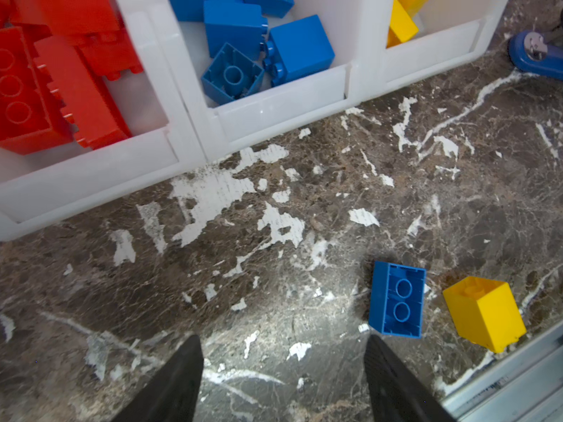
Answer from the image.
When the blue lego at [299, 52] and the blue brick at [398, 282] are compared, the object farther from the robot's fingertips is the blue lego.
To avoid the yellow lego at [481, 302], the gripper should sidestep left.
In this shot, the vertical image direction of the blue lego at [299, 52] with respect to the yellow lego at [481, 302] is up.
